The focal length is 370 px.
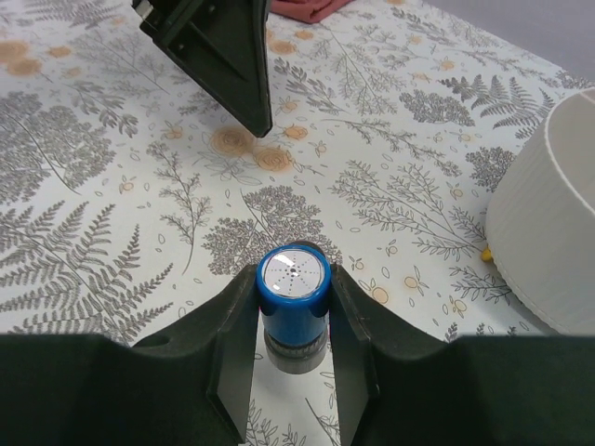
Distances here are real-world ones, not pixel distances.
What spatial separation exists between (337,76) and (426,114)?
10.0 cm

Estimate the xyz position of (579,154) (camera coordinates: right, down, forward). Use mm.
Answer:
(176, -45, 225)

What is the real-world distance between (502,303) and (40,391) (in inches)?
10.30

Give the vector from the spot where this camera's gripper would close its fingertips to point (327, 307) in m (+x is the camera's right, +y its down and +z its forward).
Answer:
(0.009, 0.002, -0.052)

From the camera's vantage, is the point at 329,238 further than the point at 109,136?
No

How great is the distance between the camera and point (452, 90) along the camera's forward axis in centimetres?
37.5

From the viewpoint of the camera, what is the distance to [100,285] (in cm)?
23.1

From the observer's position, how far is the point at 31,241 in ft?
0.811

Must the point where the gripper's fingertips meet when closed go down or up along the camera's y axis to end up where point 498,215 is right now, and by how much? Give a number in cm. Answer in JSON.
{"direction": "up", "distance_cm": 2.7}

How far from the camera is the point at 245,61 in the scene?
0.768ft

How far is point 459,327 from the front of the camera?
22.7 centimetres

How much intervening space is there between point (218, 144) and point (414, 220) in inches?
6.79

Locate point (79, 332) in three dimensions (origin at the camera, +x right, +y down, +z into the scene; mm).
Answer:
(-131, 63, 216)

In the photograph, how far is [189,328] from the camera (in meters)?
0.082

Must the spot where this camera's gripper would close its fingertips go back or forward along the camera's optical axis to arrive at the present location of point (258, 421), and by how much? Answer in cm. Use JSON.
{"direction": "back", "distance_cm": 8.7}

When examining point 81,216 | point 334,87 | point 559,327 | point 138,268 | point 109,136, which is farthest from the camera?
point 334,87

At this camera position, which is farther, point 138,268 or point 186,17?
point 138,268

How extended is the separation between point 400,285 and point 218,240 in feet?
0.419

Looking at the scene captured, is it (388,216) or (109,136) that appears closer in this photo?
(388,216)

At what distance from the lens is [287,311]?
0.116m

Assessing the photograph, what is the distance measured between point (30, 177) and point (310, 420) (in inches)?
12.22

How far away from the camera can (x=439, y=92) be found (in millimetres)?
373

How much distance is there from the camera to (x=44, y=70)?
1.187 feet

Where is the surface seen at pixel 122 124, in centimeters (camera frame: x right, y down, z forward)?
(-15.5, -9.1, 32.1)

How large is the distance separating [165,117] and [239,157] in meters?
0.086

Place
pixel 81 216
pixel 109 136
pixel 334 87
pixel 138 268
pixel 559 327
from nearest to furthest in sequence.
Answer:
pixel 559 327 < pixel 138 268 < pixel 81 216 < pixel 109 136 < pixel 334 87

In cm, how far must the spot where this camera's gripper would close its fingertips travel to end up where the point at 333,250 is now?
10.9
